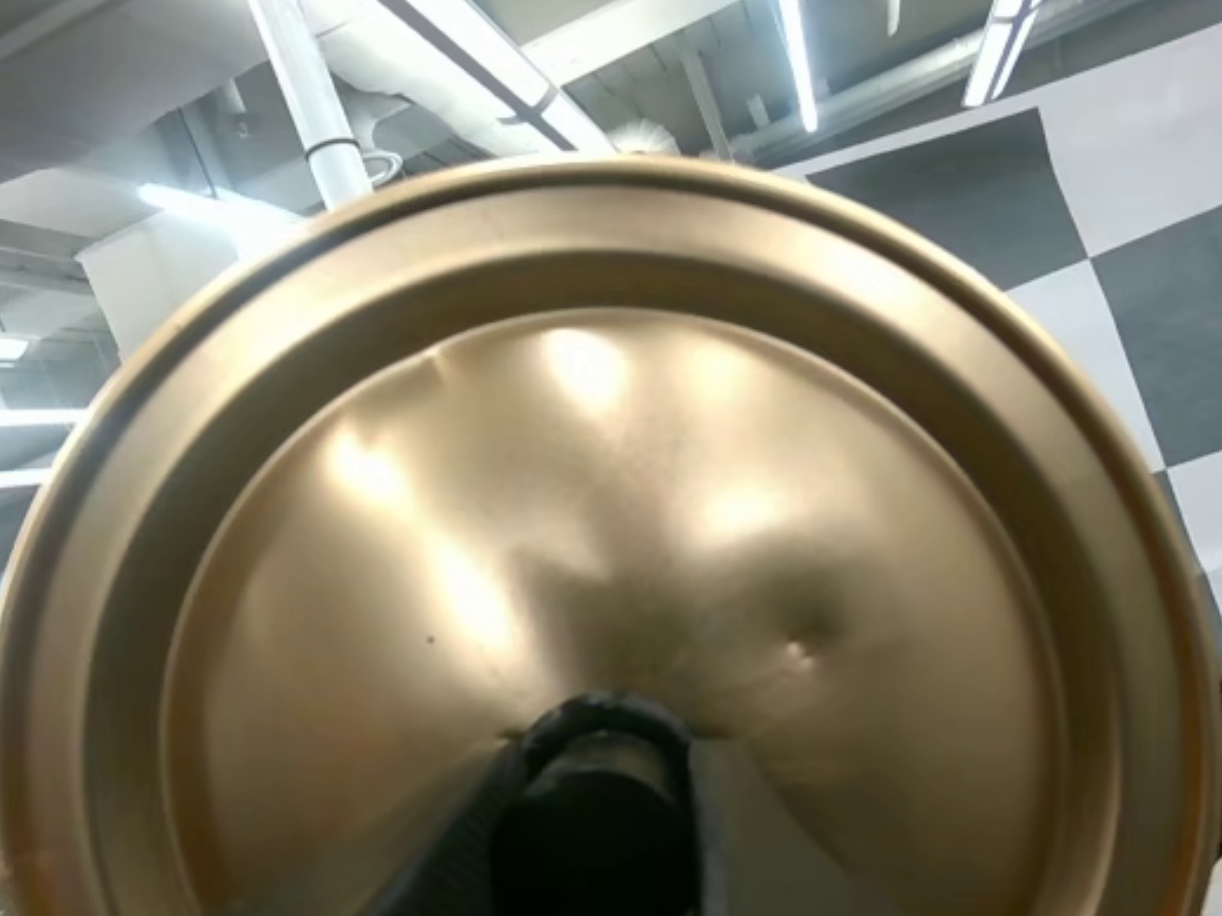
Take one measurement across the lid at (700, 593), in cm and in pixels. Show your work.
Actual size ≈ 18.2 cm
Edges: (21, 539), (1204, 634)
Size in the image = √((1204 - 21)² + (634 - 539)²) = 1187 px
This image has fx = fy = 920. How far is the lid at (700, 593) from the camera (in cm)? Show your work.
Depth = focal length · actual size / size in the image = 920 · 18.2 / 1187 = 14.1 cm
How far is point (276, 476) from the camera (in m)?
0.148
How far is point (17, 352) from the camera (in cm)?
397.2
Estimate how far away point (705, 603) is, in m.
0.146
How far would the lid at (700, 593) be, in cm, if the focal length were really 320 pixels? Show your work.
Depth = focal length · actual size / size in the image = 320 · 18.2 / 1187 = 4.9 cm
